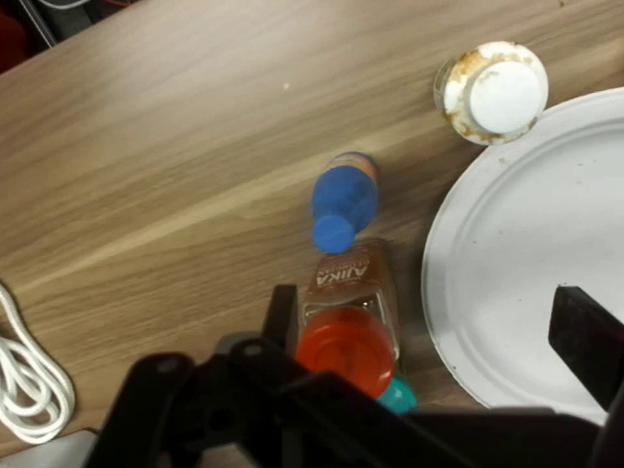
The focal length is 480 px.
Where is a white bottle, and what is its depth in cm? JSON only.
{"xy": [491, 82], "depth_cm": 17.7}
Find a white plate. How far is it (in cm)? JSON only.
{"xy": [601, 207], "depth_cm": 27.8}
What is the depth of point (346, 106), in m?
0.279
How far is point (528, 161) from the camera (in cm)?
26.1
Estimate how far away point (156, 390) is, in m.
0.098
